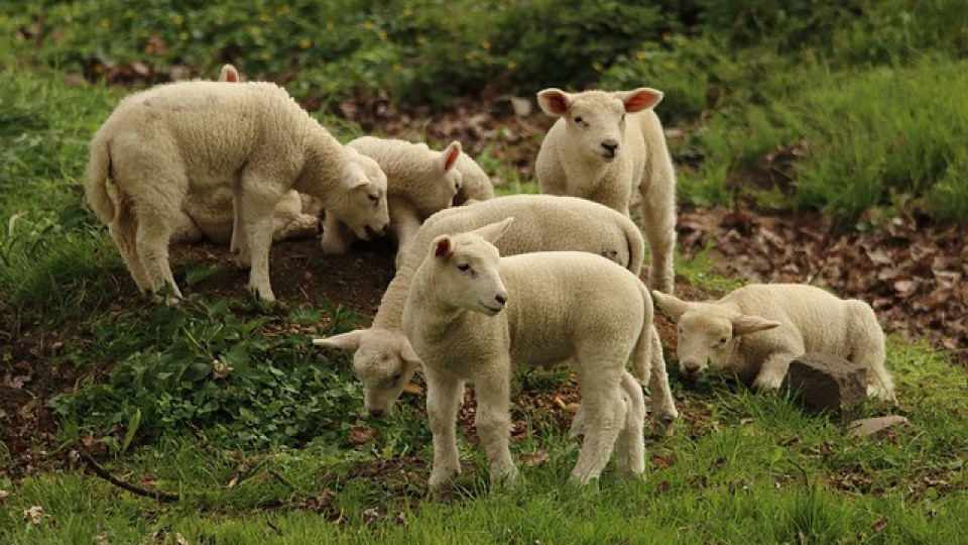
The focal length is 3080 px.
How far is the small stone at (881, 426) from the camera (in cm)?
1607.8
